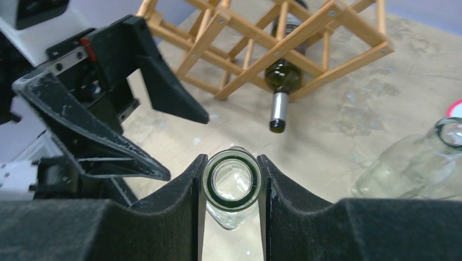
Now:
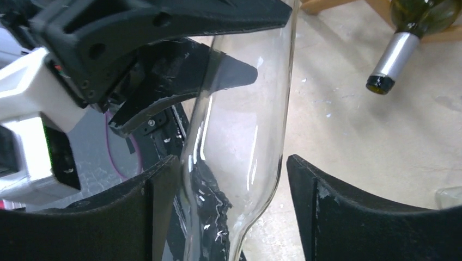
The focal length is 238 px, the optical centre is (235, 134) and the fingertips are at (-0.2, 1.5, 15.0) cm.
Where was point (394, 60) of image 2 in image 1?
[279, 109]
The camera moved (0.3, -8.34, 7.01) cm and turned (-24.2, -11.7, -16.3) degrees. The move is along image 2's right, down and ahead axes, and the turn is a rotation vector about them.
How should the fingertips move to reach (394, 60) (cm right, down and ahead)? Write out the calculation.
In image 1: (279, 109)
Lens distortion: small
Without the rotation = (279, 109) rotated by (24.2, 11.7, 16.3) degrees = (365, 16)
Disparity in y = 16 - 60 = -44 px
Pixels from centre = 16 - 134 = -118 px
Depth = (focal length * move down - pixels from centre * move ahead) / disparity = (238 * (-8.34) - (-118) * 7.01) / (-44) = (-1984.92 - (-827.18)) / (-44) = -1157.74 / (-44) = 26.3 cm
Right of the camera ~ 17.8 cm
Down from the camera ~ -8.4 cm
Offset = (right, down, depth) - fingertips = (17.8, -8.4, 26.3) - (-0.2, 1.5, 15.0) = (18.0, -9.9, 11.3) cm
If I closed now, would that point be between the fingertips? no
